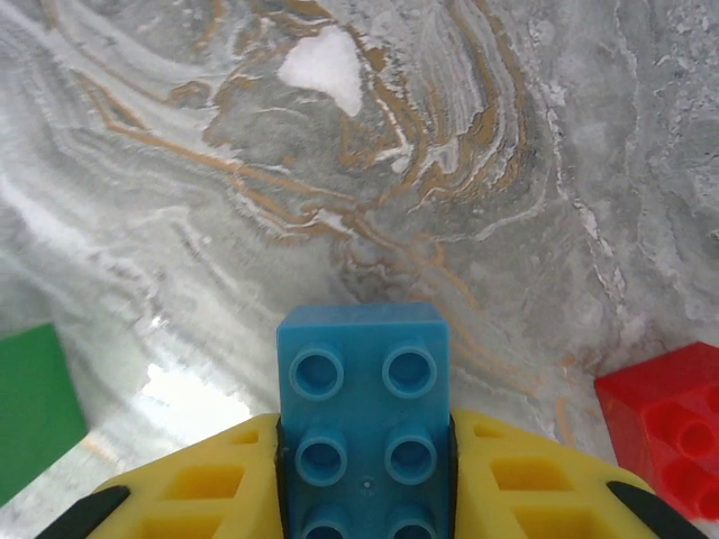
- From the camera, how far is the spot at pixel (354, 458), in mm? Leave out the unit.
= 81
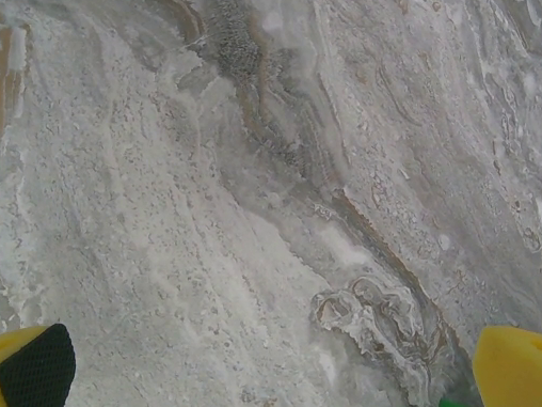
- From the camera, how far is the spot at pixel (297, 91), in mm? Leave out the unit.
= 241
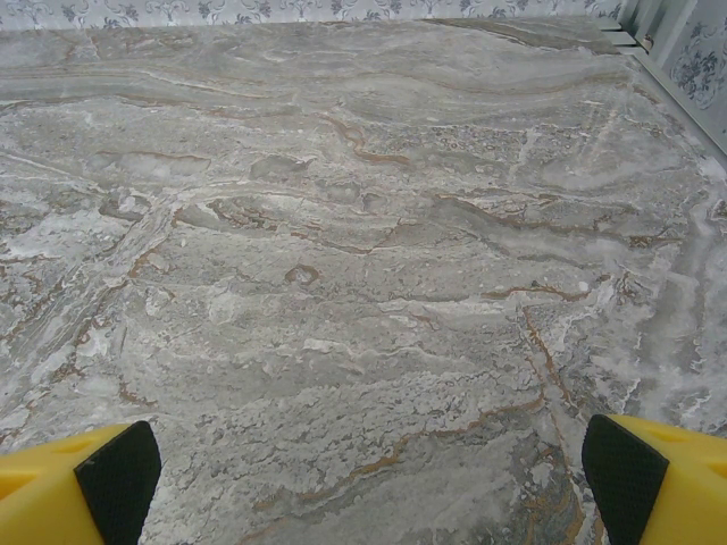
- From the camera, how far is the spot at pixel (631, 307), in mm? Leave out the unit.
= 188
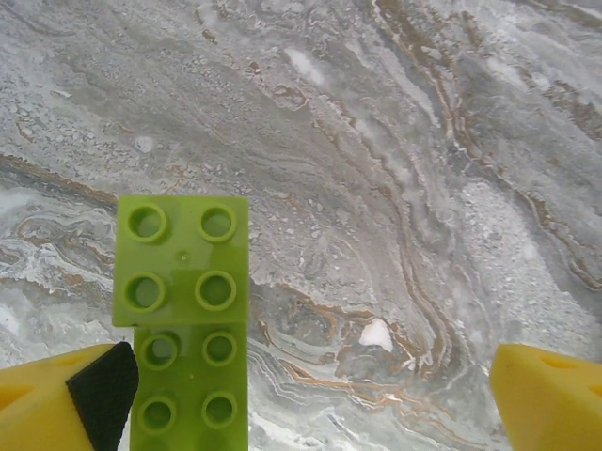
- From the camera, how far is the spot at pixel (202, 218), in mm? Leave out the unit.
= 94
